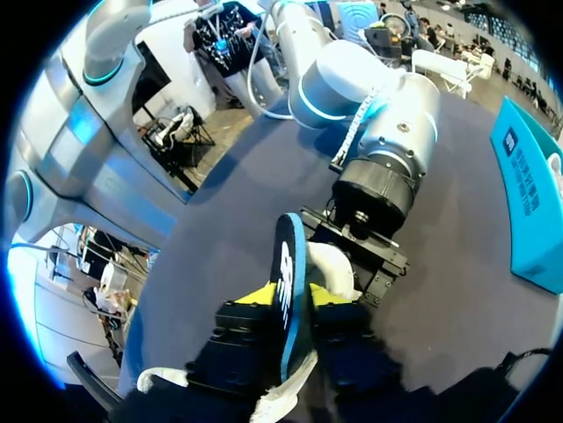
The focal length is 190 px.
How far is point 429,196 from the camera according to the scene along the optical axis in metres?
0.23

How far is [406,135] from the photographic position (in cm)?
16.1

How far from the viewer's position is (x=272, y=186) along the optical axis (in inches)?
12.61

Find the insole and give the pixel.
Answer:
[289,283]

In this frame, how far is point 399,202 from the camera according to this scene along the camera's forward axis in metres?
0.12

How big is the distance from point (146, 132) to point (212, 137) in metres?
1.51

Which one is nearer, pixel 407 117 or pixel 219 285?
pixel 407 117

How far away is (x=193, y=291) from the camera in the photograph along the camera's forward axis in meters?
0.26

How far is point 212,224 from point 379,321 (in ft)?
1.01

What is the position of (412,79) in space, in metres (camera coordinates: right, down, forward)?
(0.170, -0.197, 0.170)

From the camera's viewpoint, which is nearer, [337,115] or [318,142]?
[337,115]

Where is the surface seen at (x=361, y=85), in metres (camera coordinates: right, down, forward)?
(0.081, -0.158, 0.171)

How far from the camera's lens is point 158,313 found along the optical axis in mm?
255

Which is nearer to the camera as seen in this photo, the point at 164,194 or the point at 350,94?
the point at 350,94

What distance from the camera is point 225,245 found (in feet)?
0.94

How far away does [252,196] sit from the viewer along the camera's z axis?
322 millimetres

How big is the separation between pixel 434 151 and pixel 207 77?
3.20 meters

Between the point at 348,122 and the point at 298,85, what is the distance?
0.546 feet
